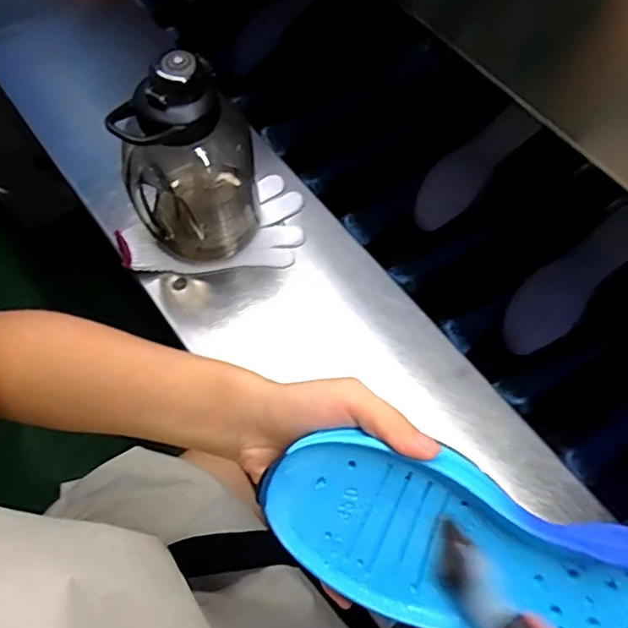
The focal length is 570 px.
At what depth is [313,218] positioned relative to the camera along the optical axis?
2.266 ft

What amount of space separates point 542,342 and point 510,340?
3.5 centimetres

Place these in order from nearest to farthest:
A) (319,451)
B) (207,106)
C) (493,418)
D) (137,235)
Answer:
(319,451) → (207,106) → (493,418) → (137,235)

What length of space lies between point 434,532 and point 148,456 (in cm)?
39.3

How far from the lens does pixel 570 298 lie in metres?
0.655

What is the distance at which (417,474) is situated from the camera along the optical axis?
0.291 metres

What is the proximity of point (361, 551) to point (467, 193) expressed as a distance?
0.539m

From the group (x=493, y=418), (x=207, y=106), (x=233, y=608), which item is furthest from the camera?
(x=493, y=418)

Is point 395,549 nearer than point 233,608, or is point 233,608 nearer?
point 395,549

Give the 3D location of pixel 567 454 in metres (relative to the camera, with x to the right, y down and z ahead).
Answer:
(0.273, 0.152, 0.606)

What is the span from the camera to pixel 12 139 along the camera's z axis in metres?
1.131

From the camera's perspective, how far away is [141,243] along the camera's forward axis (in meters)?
0.655

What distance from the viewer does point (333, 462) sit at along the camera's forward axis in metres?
0.288

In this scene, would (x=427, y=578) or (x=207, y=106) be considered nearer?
(x=427, y=578)

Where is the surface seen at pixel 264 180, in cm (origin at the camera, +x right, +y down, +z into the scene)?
(-6.0, -16.4, 71.3)

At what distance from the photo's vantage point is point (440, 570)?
0.974ft

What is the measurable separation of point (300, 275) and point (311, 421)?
0.390m

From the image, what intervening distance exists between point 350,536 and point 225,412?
94 millimetres

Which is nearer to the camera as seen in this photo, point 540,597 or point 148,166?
point 540,597

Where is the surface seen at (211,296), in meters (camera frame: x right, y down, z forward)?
(-0.122, -0.019, 0.679)

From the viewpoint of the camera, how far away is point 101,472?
1.898 ft

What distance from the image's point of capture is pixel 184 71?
0.504 meters

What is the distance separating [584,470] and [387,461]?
16.13 inches
